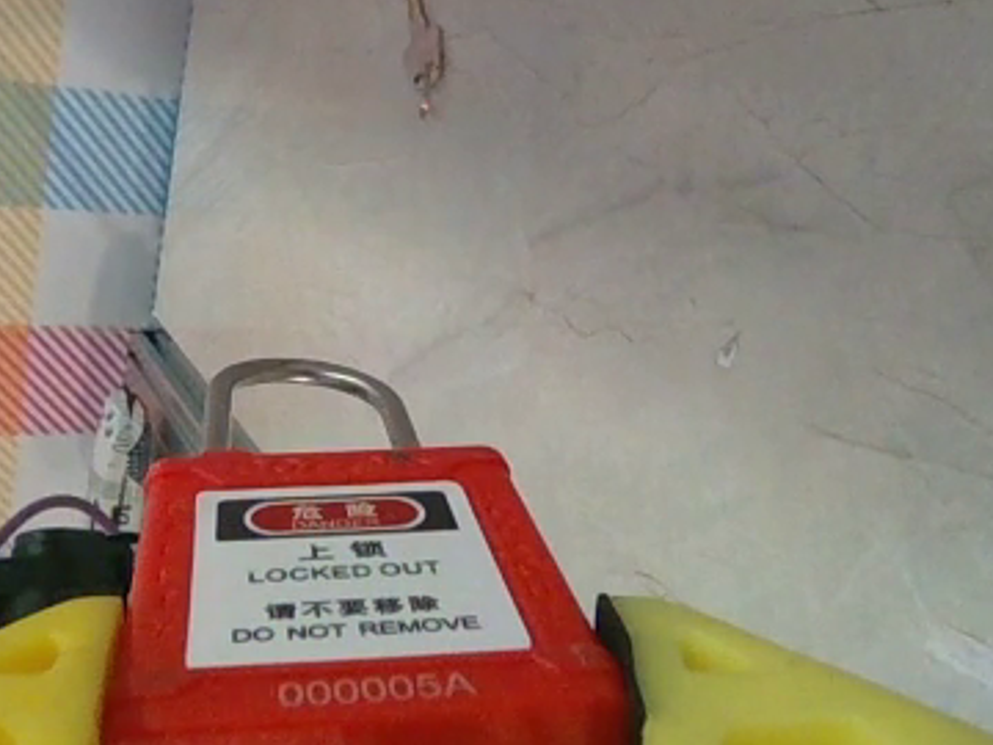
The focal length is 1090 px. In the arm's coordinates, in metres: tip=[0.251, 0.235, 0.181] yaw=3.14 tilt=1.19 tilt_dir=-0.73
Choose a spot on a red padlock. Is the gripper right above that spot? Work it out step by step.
Red padlock: at (357, 613)
Spot straight below the gripper: (363, 666)
Error right in the picture ≈ 0.007 m
Error up in the picture ≈ 0.005 m
Picture right, in the arm's axes = (cos(yaw), sin(yaw)) = (cos(3.14), sin(3.14)) = (-1.000, 0.002)
Picture up, in the arm's axes = (-sin(yaw), cos(yaw)) = (-0.002, -1.000)
Move = error right × picture right + error up × picture up = 0.007 × (-1.000, 0.002) + 0.005 × (-0.002, -1.000) = (-0.007, -0.005) m
New position = tip + move = (0.251, 0.235) + (-0.007, -0.005) = (0.244, 0.230) m
Length of the move = √((-0.007)² + (-0.005)²) = 0.009 m
Lined up (within 0.02 m)? 0.009 < 0.02, so yes
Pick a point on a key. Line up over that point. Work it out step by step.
Key: at (420, 40)
Spot straight below the gripper: (363, 666)
Error right in the picture ≈ -0.263 m, after correcting for the viewing angle (in raw pixels, the point is right of the landing spot)
Error up in the picture ≈ 0.191 m
Picture right, in the arm's axes = (cos(yaw), sin(yaw)) = (cos(3.14), sin(3.14)) = (-1.000, 0.002)
Picture up, in the arm's axes = (-sin(yaw), cos(yaw)) = (-0.002, -1.000)
Move = error right × picture right + error up × picture up = -0.263 × (-1.000, 0.002) + 0.191 × (-0.002, -1.000) = (0.263, -0.192) m
New position = tip + move = (0.251, 0.235) + (0.263, -0.192) = (0.514, 0.043) m
Length of the move = √(0.263² + (-0.192)²) = 0.326 m
Lined up before the move (within 0.02 m)? 0.326 ≥ 0.02, so no
